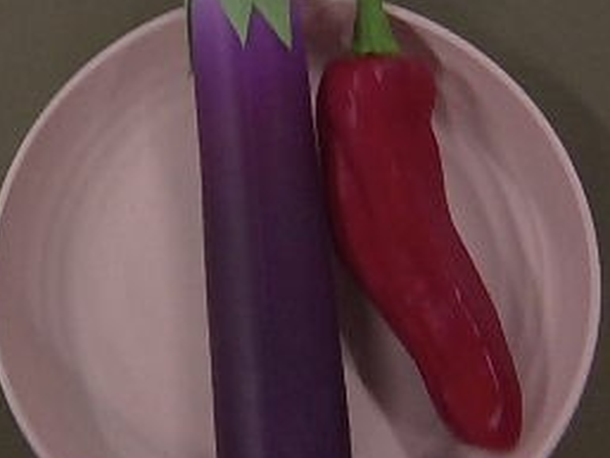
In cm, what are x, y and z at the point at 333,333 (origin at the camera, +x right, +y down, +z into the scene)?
(0.9, 3.2, 35.2)

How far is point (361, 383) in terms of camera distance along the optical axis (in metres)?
0.376

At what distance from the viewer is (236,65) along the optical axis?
349 millimetres

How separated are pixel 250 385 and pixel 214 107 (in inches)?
3.44

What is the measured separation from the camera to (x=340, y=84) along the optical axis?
0.359 metres

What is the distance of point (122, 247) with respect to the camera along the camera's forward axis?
0.382 m

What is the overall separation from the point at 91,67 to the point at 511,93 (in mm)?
142

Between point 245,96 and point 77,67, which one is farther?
point 77,67

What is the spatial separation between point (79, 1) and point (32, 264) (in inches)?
3.96

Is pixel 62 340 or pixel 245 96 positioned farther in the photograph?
pixel 62 340

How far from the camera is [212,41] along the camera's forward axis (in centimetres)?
35.3

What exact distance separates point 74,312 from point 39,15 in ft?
0.366

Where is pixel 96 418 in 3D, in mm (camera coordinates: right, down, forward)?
(-70, 63, 372)

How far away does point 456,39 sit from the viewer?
371 mm

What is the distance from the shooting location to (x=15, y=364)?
365mm

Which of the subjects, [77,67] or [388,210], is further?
[77,67]

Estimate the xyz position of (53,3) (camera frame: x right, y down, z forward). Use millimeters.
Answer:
(-94, -84, 399)

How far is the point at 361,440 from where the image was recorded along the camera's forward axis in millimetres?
374

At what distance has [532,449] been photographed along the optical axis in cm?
35.8

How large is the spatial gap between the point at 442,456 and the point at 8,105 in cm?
19.4

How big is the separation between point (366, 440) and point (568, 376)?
6.8 cm
